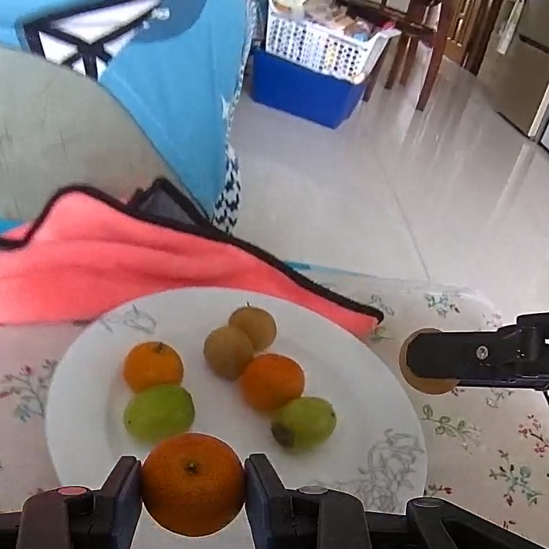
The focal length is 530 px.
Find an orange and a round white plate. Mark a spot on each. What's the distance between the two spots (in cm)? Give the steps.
Orange: at (193, 484), depth ≈ 13.4 cm
Round white plate: at (381, 419), depth ≈ 29.1 cm
Offset across the image ≈ 10.8 cm
Depth offset = 29.1 - 13.4 = 15.7 cm
Distance = sqrt(offset across the image^2 + depth offset^2) = sqrt(10.8^2 + 15.7^2) = 19.1 cm
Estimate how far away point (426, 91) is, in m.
2.097
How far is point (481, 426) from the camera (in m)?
0.317
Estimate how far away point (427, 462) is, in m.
0.265
